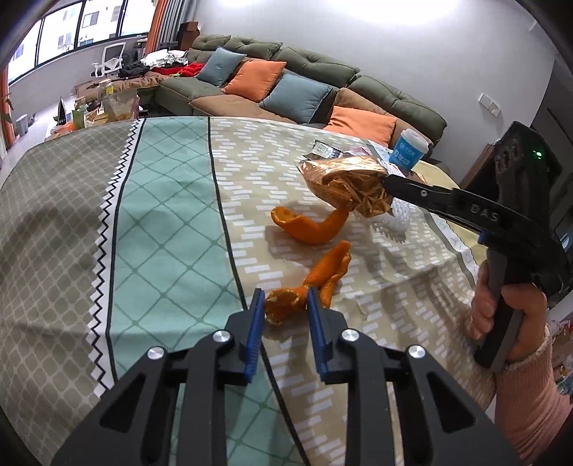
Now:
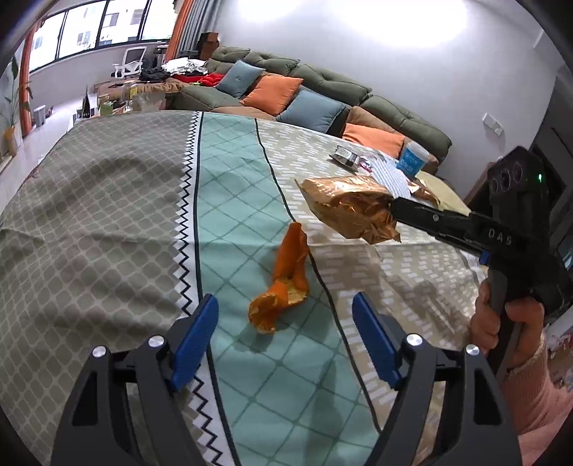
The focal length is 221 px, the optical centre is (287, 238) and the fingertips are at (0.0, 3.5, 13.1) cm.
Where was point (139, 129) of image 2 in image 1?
[70, 158]
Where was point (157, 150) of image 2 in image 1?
[77, 190]
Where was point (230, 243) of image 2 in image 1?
[146, 332]
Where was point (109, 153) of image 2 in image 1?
[33, 202]
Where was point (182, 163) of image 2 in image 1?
[99, 206]
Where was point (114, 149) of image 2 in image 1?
[37, 196]
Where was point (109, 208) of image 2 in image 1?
[32, 281]
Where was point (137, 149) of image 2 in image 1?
[57, 192]
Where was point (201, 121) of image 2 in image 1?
[140, 132]
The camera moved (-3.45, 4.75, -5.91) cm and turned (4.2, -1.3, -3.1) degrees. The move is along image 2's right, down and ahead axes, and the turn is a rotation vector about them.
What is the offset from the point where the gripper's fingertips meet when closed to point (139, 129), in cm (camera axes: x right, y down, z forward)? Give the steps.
Same point in image 1: (70, 158)
Lens distortion: too large to triangulate
Estimated depth ≈ 20.0 cm
Right of the camera ≈ -18.1 cm
Down from the camera ≈ -13.3 cm
From the fingertips = (right, down, depth) − fingertips = (-18.1, -13.3, 20.0) − (0.0, 3.5, 13.1) = (-18.1, -16.8, 6.9) cm
Would the fingertips close on that exact spot? no
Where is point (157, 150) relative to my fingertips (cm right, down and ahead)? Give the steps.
Same point in image 1: (77, 190)
Lens distortion: too large to triangulate
Estimated depth ≈ 17.9 cm
Right of the camera ≈ -12.9 cm
Down from the camera ≈ -8.8 cm
From the fingertips = (right, down, depth) − fingertips = (-12.9, -8.8, 17.9) − (0.0, 3.5, 13.1) = (-12.9, -12.3, 4.8) cm
Would the fingertips close on that exact spot? no
